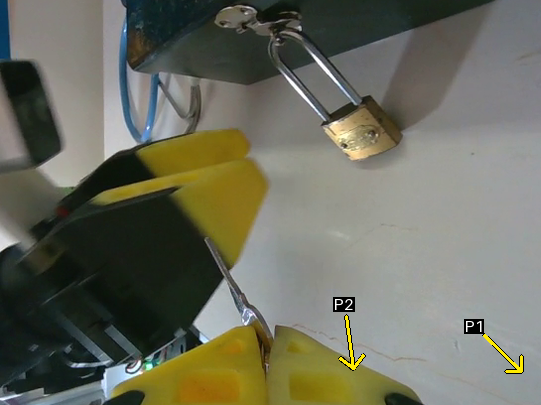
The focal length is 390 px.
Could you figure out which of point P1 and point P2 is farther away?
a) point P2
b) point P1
b) point P1
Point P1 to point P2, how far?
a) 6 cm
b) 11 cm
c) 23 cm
b) 11 cm
